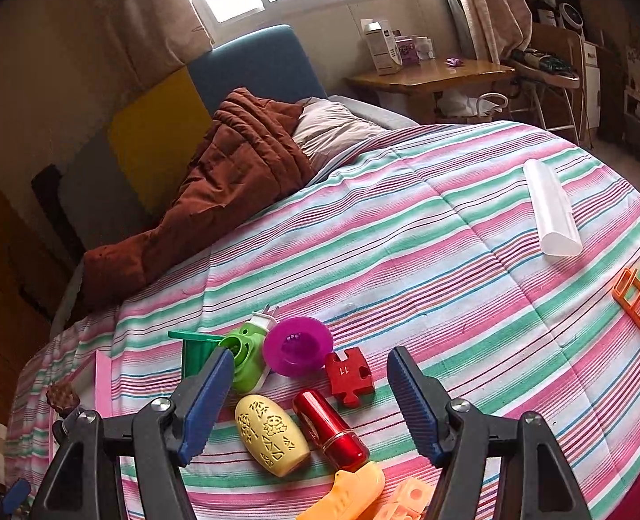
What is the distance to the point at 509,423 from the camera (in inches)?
2.44

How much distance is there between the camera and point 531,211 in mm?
246

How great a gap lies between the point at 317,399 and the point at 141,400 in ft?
0.752

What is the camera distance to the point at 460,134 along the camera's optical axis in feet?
1.324

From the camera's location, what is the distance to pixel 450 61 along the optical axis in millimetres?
737

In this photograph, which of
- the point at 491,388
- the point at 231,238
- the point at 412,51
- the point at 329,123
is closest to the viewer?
the point at 491,388

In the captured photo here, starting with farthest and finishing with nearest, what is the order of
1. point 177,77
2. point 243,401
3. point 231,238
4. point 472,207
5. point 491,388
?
point 177,77 > point 231,238 > point 472,207 > point 243,401 > point 491,388

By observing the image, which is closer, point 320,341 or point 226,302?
point 320,341

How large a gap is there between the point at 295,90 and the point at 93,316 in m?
0.853

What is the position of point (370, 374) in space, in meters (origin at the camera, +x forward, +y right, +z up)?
(0.193, 0.039, -0.086)

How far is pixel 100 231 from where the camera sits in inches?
32.46

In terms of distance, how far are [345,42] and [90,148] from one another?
3.715ft

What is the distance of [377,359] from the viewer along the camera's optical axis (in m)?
0.208

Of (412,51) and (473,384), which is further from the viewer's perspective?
(412,51)

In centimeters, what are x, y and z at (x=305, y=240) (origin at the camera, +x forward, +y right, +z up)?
(34.0, -1.8, 2.4)

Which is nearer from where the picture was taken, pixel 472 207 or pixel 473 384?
pixel 473 384

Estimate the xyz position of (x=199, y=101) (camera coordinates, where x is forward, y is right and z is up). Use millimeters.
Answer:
(716, -382, 522)

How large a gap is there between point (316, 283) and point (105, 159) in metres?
0.967

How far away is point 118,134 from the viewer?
696 mm

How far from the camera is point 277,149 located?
44.0cm

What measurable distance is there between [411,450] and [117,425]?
0.574 ft

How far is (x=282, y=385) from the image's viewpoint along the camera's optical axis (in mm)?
217

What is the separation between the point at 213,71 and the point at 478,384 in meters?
0.995
